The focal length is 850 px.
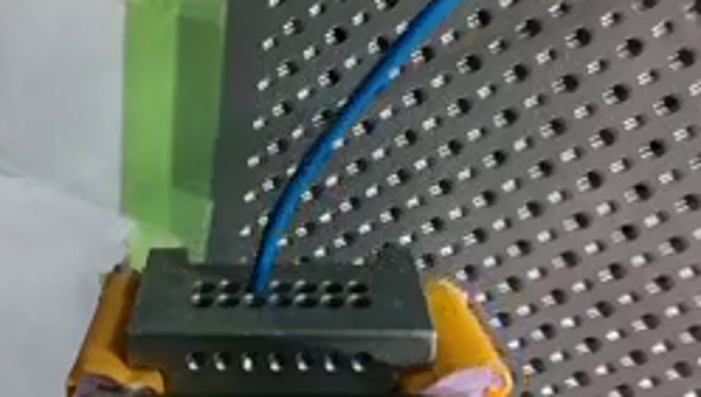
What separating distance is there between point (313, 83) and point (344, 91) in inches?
0.60

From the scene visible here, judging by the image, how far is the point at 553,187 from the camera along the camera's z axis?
385 mm

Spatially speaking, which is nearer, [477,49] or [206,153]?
[477,49]

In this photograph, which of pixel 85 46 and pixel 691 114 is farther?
pixel 85 46

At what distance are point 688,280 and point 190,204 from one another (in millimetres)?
236

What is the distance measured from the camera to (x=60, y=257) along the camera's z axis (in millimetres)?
470

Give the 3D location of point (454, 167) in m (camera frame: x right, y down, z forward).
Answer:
(0.047, -0.014, 0.392)

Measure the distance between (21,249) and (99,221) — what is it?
0.203 ft

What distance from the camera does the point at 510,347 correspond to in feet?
1.382

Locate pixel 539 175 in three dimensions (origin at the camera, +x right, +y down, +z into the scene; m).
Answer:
(0.083, -0.010, 0.385)

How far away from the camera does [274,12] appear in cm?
38.3

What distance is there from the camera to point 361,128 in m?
0.395

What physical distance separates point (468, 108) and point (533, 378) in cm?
13.9

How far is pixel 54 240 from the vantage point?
18.35 inches

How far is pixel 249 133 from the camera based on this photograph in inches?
16.11

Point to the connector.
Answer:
(282, 311)

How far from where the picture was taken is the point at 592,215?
0.385 metres
